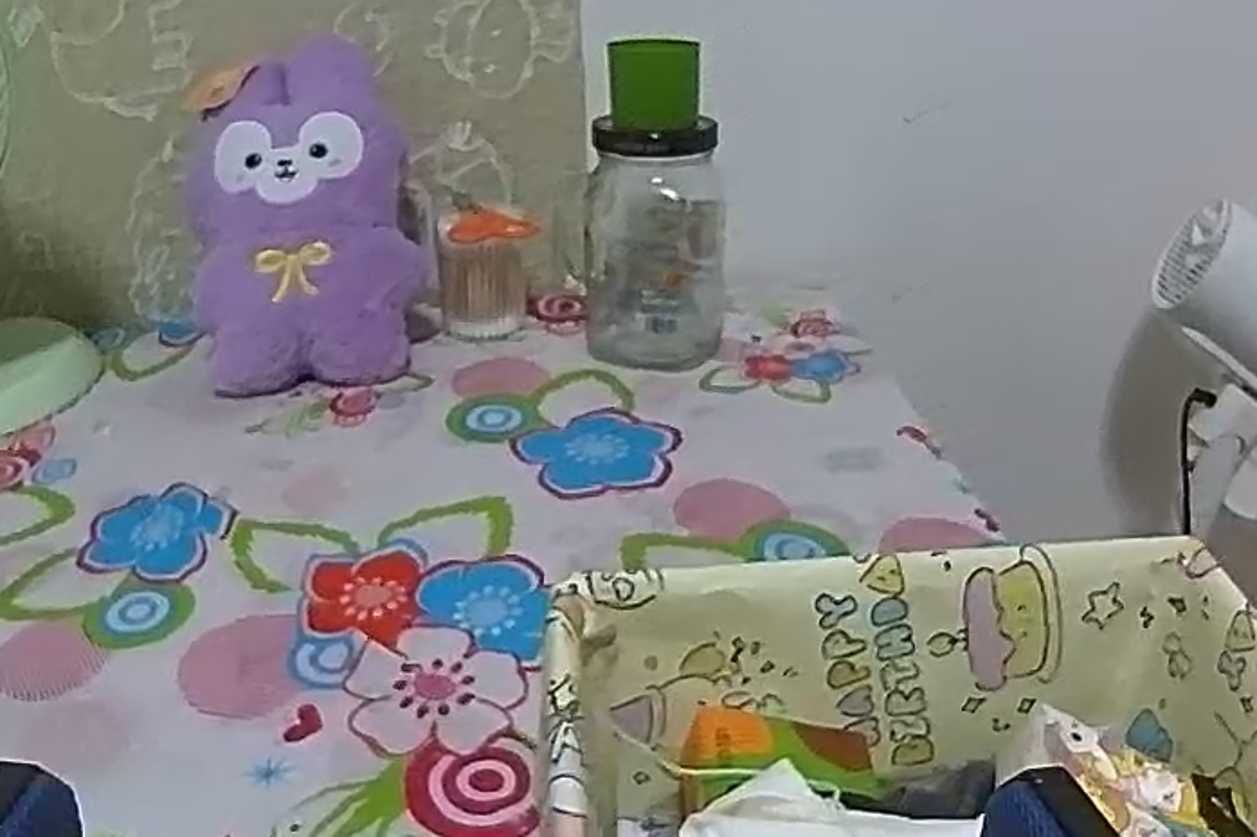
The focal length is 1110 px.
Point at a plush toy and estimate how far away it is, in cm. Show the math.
Pixel: (312, 274)
Opposite edges: (193, 223), (396, 206)
Span in the image = √((396 − 193)² + (223 − 206)²) = 204 px
True span ≈ 12.5 cm
Distance = focal length × true span / span in the image = 1110 × 12.5 / 204 = 68.0 cm
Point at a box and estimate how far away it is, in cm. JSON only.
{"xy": [1142, 639], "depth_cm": 29.9}
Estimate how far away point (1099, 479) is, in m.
0.876
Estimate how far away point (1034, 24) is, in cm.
69.8
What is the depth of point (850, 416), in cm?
58.9
